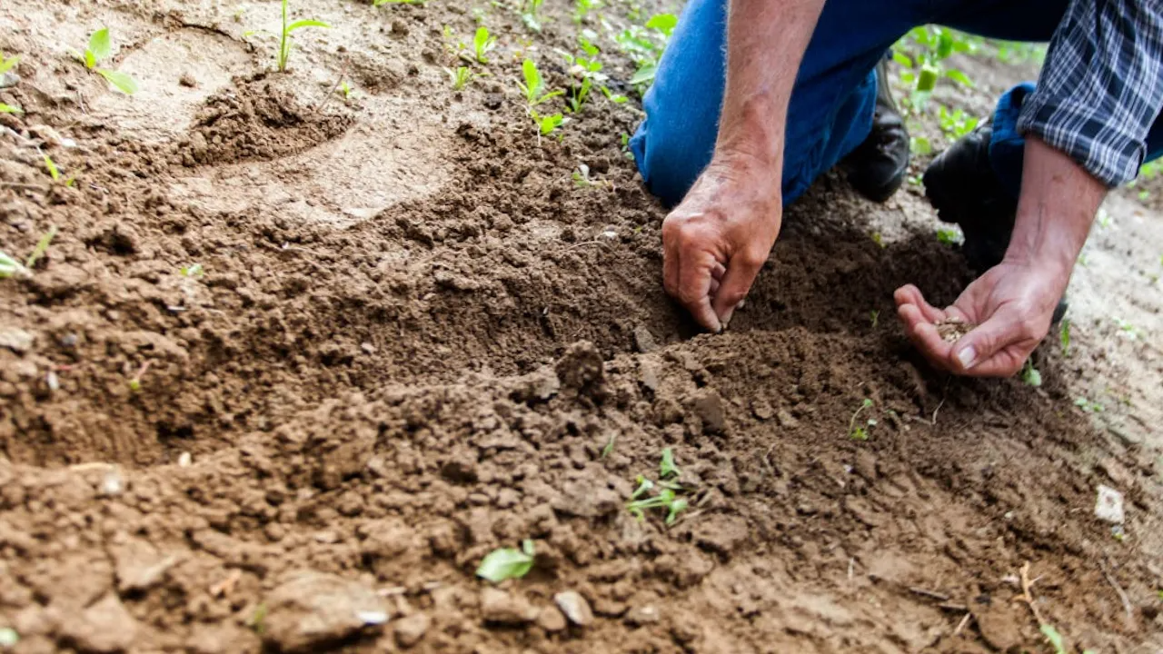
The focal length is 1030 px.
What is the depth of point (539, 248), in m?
0.92
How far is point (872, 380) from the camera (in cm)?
89.8
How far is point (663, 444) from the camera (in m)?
0.78
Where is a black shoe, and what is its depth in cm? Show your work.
Position in the image: (975, 200)
Endpoints: (949, 147), (1056, 323)
Apparent size = sqrt((1056 - 949)**2 + (323 - 147)**2) = 206 px
True size ~ 23.0 cm
Depth = focal length * true size / apparent size = 1030 * 23.0 / 206 = 115.0 cm
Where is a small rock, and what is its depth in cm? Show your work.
Position in the image: (319, 611)
Endpoints: (263, 620), (382, 601)
Apparent size = sqrt((382 - 263)**2 + (620 - 601)**2) = 121 px
True size ~ 7.3 cm
Depth = focal length * true size / apparent size = 1030 * 7.3 / 121 = 62.1 cm
